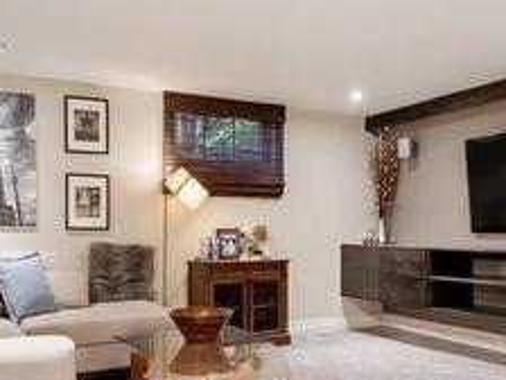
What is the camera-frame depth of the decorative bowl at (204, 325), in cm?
289.5
